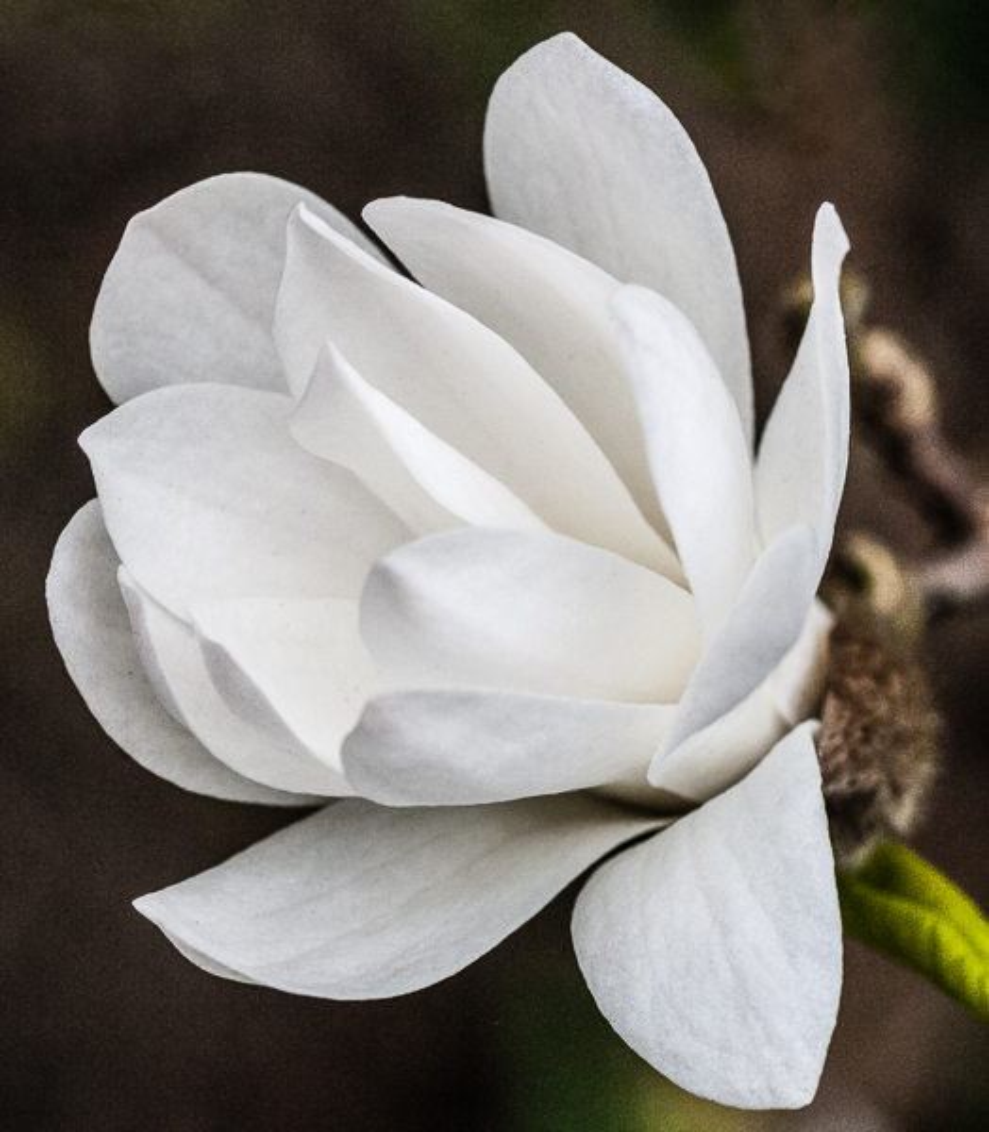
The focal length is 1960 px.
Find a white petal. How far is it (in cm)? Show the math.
Pixel: (385, 891)
Opposite edges: (170, 936), (653, 823)
Size in the image = √((653 - 170)² + (936 - 823)²) = 496 px
True size ≈ 5.2 cm
Depth = focal length × true size / size in the image = 1960 × 5.2 / 496 = 20.5 cm
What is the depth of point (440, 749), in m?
0.179
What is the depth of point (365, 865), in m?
0.211
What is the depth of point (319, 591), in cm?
21.2
